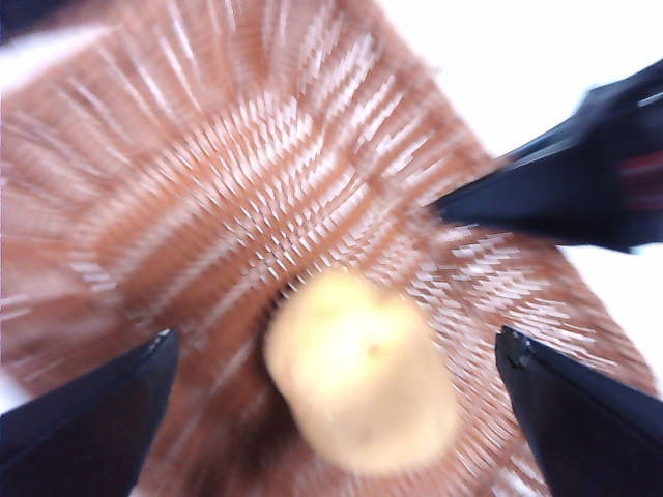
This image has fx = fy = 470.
Q: what correction lines the end effector up with the potato at column 357, row 399? horizontal and vertical
Use centimeters. Roughly is fine. Spell it out.
A: right: one centimetre / down: four centimetres
Q: How far away does the potato at column 357, row 399 sit from the point where this was shot in centimeters? Roughly is fine. Spell it out.
A: seventeen centimetres
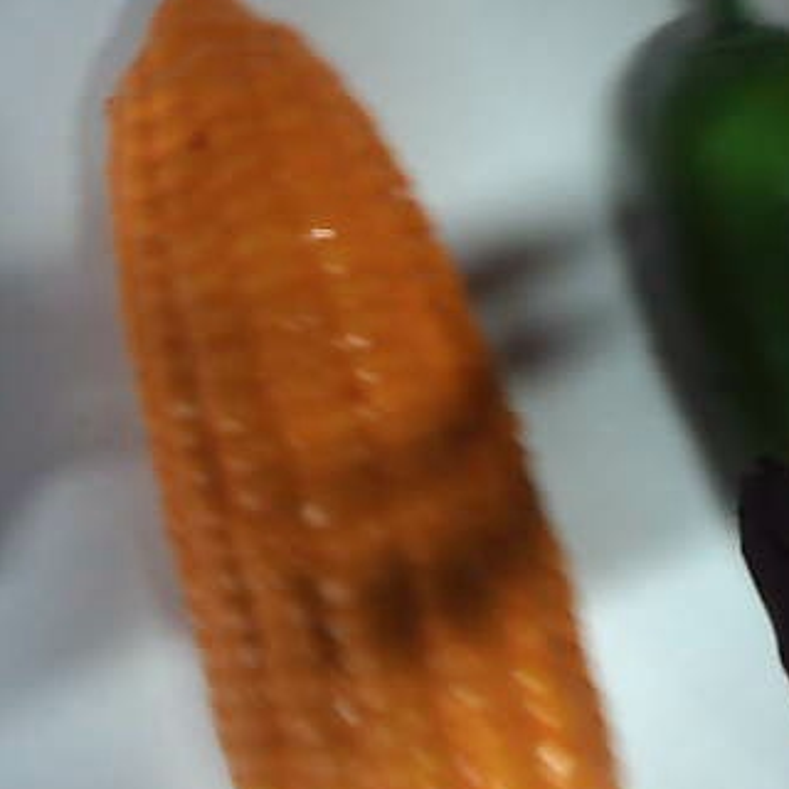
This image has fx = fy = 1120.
Q: what correction lines the end effector up with the corn at column 380, row 600? horizontal and vertical
Use centimeters. Roughly is fine. Spell it out.
A: right: zero centimetres / down: one centimetre
Q: How far away does the corn at column 380, row 600 sit from the point where this was shot in centimeters? Roughly is fine. Spell it out.
A: thirteen centimetres
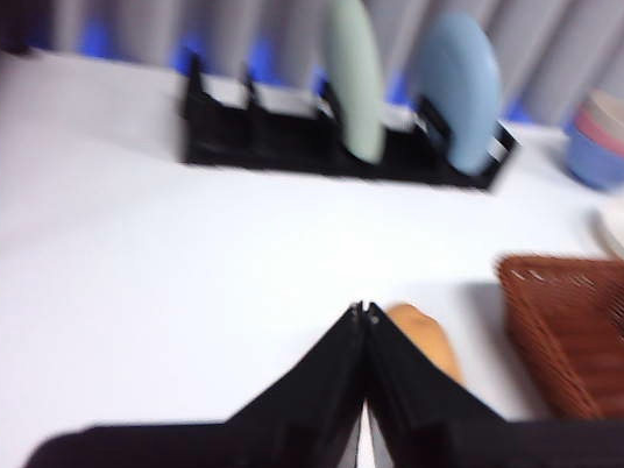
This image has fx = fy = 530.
Q: what correction lines the end effector up with the basket at column 609, row 347? horizontal and vertical
Use centimeters. Roughly is fine. Spell it out.
A: right: twenty-three centimetres / down: twenty-two centimetres
Q: How far away does the basket at column 609, row 347 sit from the point where this was shot in centimeters? Roughly is fine. Spell it out.
A: fifty centimetres
